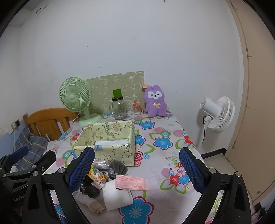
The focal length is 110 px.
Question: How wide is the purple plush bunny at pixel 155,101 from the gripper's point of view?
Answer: 128 millimetres

